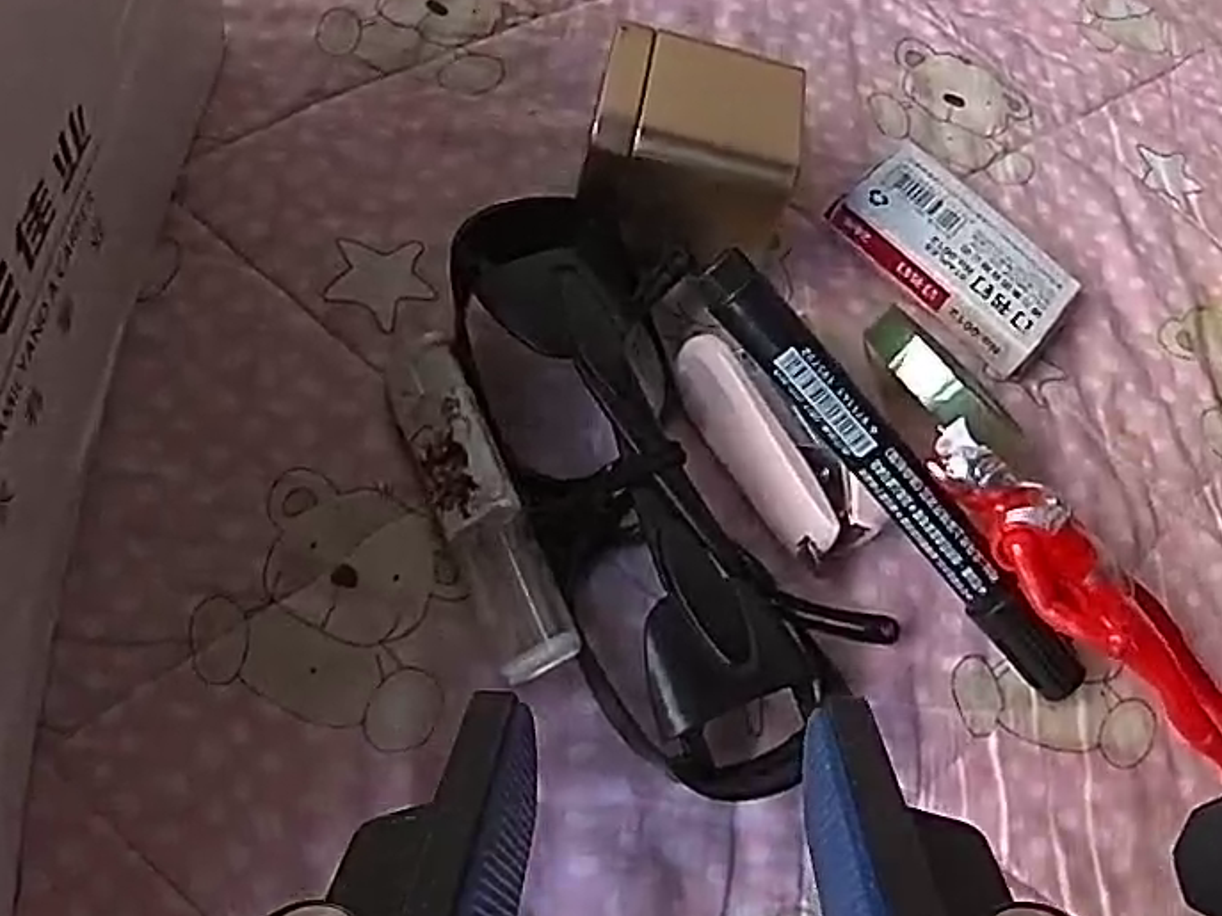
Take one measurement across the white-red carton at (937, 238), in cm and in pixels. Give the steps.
True size ~ 7.0 cm
Edge pixels: (870, 171), (1043, 344)
Apparent size = sqrt((1043 - 870)**2 + (344 - 171)**2) = 245 px
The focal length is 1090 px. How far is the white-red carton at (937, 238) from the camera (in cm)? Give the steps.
Distance = focal length * true size / apparent size = 1090 * 7.0 / 245 = 31.1 cm
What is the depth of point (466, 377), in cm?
24.9
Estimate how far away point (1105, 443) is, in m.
0.301
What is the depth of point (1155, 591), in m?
0.280
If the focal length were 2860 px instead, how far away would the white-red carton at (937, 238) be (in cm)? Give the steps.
Distance = focal length * true size / apparent size = 2860 * 7.0 / 245 = 81.7 cm
